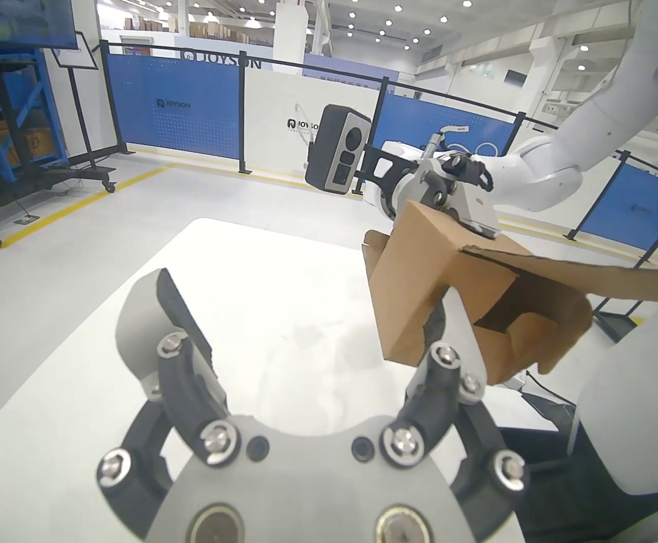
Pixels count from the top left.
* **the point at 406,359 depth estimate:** 14.5 cm
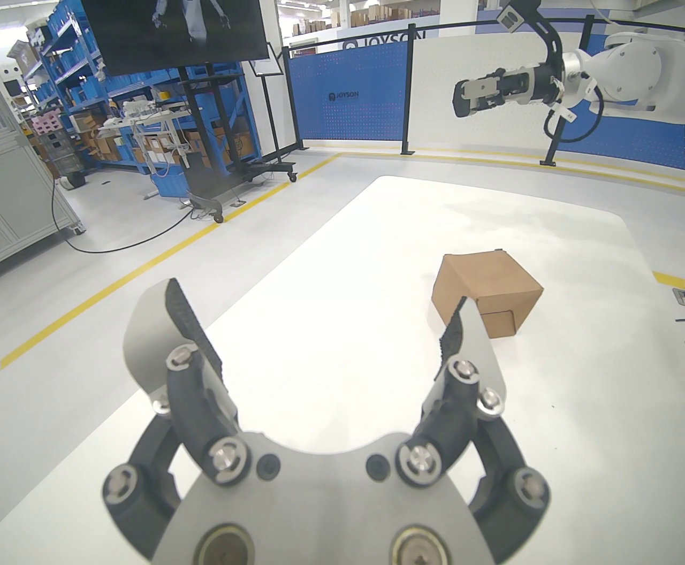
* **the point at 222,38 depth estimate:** 179.1 cm
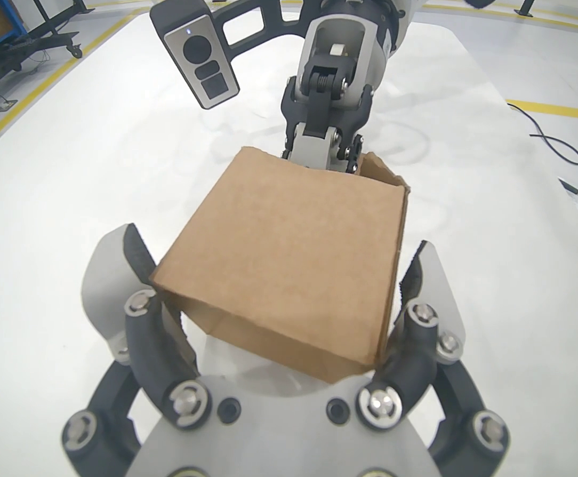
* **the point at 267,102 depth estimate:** 29.4 cm
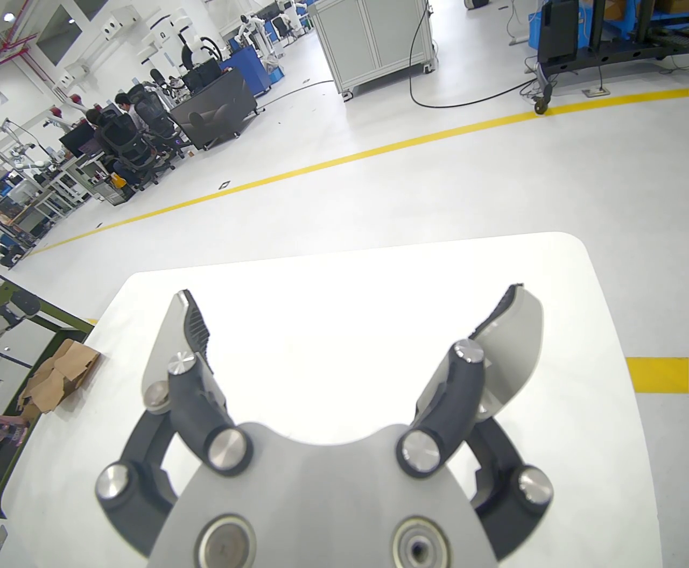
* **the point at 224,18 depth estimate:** 440.9 cm
